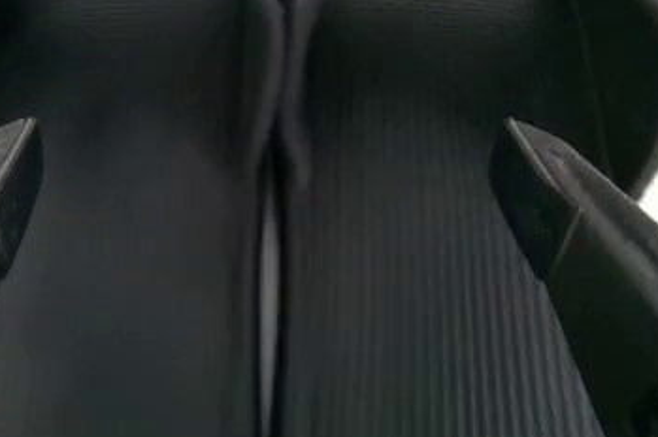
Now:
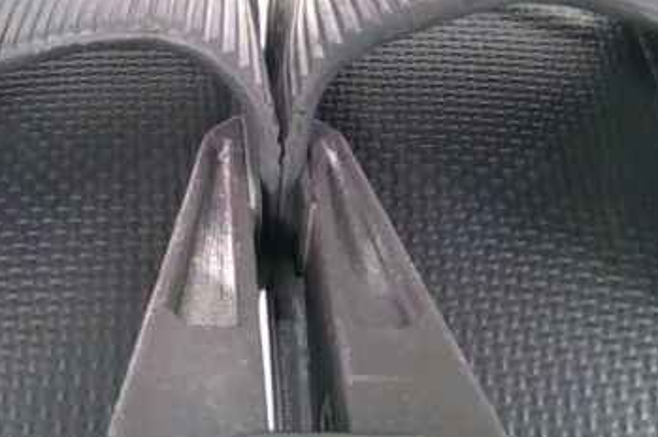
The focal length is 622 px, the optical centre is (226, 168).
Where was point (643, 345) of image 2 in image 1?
out of view
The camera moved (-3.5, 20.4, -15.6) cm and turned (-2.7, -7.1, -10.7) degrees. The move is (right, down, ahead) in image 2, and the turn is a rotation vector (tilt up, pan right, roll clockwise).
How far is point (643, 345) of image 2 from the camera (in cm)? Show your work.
In image 1: out of view, so can't triangulate
Depth by eye ≈ 11.8 cm
